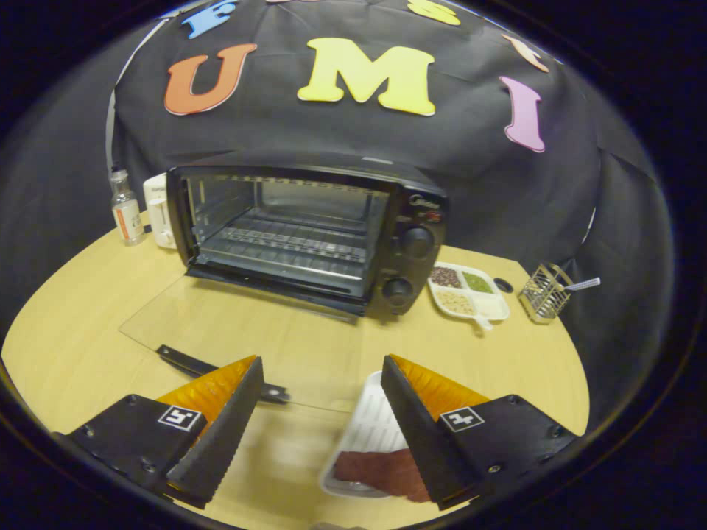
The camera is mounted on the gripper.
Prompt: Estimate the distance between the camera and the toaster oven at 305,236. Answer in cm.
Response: Seen from the camera, the toaster oven at 305,236 lies at a depth of 39.6 centimetres.

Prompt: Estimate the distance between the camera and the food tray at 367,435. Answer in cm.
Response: Seen from the camera, the food tray at 367,435 lies at a depth of 15.4 centimetres.

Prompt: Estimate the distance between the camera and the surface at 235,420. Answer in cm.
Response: Seen from the camera, the surface at 235,420 lies at a depth of 7.3 centimetres.

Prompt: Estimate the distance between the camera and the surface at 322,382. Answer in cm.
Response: Seen from the camera, the surface at 322,382 lies at a depth of 21.1 centimetres.

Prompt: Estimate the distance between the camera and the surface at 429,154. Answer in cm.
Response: Seen from the camera, the surface at 429,154 lies at a depth of 52.7 centimetres.

